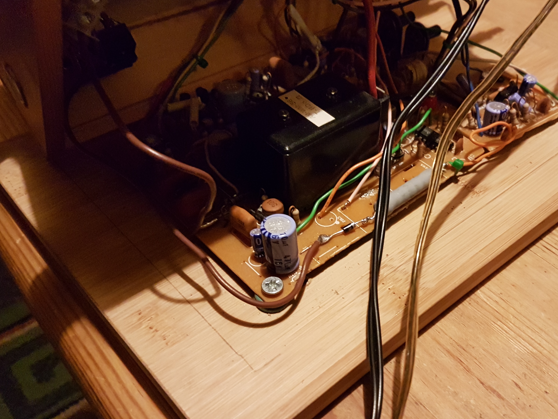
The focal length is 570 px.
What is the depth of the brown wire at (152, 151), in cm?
20.0
